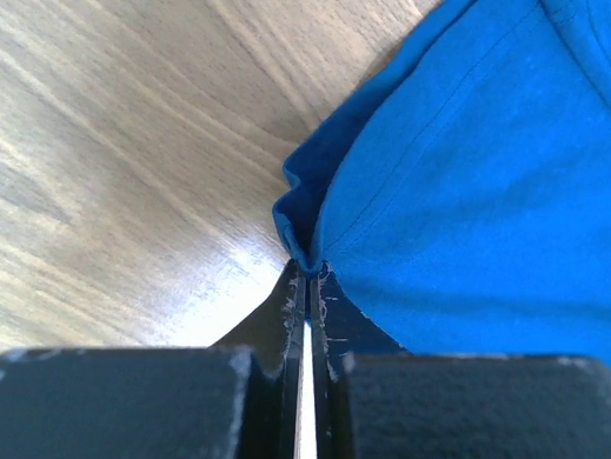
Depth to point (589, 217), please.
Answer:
21.7 centimeters
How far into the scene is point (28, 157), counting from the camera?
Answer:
14.6 centimeters
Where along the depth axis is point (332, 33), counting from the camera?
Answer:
16.1 centimeters
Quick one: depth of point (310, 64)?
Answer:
16.2 centimeters
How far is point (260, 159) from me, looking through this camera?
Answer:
16.8 centimeters
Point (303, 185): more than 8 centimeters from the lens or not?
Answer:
yep
